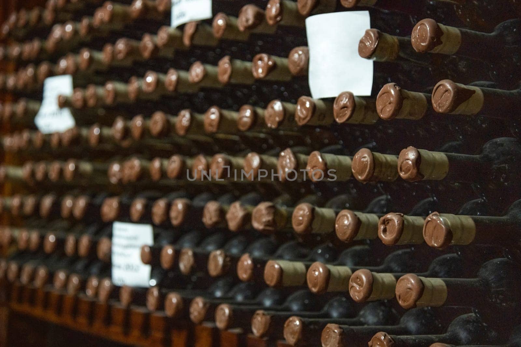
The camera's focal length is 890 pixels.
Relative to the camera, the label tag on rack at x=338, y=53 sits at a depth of 0.959 m.
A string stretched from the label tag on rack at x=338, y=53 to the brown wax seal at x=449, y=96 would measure 0.172 m.
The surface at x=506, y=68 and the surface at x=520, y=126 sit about 0.061 m from each other.
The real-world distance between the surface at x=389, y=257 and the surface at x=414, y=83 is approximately 0.187 m.
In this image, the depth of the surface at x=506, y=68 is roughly 0.877 m.
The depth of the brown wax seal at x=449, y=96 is 0.825 m.
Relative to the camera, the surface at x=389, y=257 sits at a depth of 0.959 m.
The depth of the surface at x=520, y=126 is 0.859 m.
